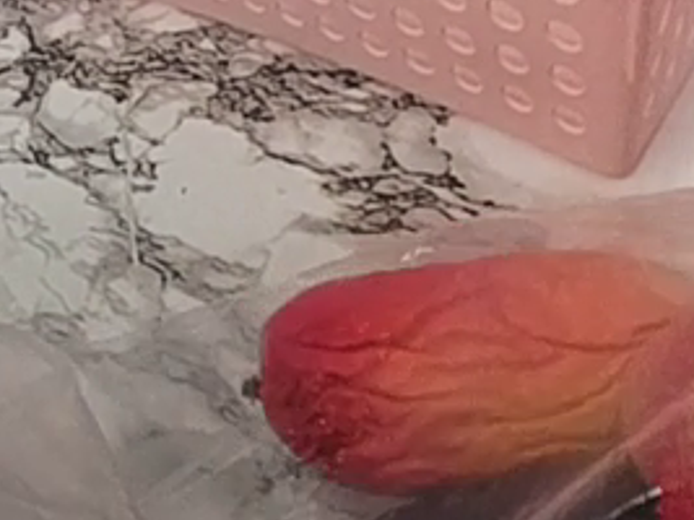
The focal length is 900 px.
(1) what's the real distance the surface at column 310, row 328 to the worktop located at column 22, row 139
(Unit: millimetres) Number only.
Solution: 168
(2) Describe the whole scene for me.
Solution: A wrinkled red and orange fruit, possibly a mango, lies on or in clear plastic on a white surface with dark marble-like veins. A pink plastic container with rows of oval marks on its side sits at the top right. Something dark and red is partly visible in the bottom right corner.
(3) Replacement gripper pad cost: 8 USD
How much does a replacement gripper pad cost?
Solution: A replacement gripper pad costs 8 USD.
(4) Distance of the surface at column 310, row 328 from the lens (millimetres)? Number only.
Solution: 172
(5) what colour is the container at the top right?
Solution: Pink
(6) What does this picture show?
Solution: A close-up of a wrinkled red-orange fruit with clear plastic around it on a marble-patterned surface, near a pink container.
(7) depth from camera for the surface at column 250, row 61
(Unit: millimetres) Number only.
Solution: 286
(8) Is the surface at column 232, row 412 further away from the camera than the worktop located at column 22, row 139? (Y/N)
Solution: N.
